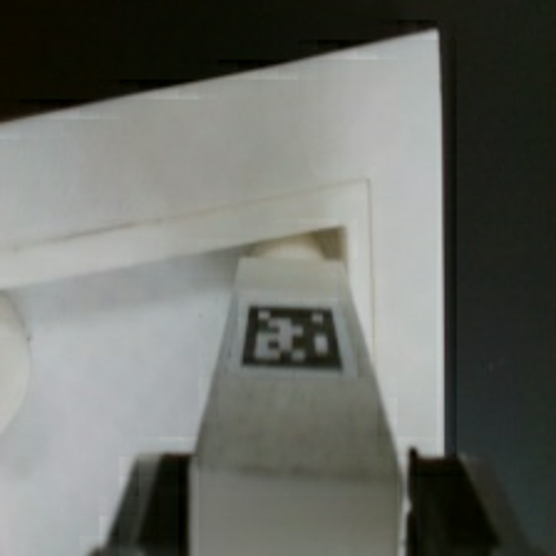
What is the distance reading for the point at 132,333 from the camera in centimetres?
14.8

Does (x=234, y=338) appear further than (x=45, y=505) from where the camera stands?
No

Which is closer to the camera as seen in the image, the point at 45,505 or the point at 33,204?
the point at 33,204

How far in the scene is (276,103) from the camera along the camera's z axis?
4.31 inches

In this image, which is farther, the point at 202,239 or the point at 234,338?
the point at 202,239

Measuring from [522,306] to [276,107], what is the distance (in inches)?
4.18

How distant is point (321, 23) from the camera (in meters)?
0.134

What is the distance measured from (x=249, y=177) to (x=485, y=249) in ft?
0.301

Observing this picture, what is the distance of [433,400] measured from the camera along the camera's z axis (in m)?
0.124

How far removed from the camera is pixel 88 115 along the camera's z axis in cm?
11.0

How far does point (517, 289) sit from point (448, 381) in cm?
3.2

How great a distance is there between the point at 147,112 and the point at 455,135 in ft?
0.340

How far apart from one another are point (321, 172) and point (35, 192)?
0.083 metres

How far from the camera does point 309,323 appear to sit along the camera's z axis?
8.6 centimetres

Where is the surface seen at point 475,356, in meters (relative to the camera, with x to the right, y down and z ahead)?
(0.075, 0.018, 0.152)

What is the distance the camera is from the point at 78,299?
0.478 feet

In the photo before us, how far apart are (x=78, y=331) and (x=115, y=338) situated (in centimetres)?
1.4

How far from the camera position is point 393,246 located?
116 mm

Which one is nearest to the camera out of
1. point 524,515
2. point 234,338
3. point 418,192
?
point 234,338

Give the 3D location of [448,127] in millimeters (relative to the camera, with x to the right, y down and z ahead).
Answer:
(59, -29, 140)

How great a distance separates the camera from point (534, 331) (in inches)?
5.94

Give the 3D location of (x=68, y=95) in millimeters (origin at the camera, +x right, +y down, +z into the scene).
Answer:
(-75, -35, 138)

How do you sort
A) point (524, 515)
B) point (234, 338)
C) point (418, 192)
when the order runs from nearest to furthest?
1. point (234, 338)
2. point (418, 192)
3. point (524, 515)
